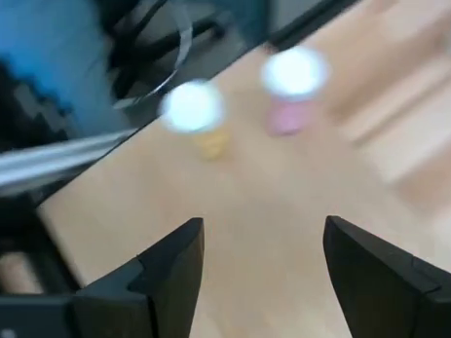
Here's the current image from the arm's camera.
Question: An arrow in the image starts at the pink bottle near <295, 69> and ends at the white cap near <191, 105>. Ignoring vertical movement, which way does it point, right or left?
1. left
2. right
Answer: 1.

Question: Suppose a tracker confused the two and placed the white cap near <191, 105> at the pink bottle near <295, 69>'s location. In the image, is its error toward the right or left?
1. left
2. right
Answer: 2.

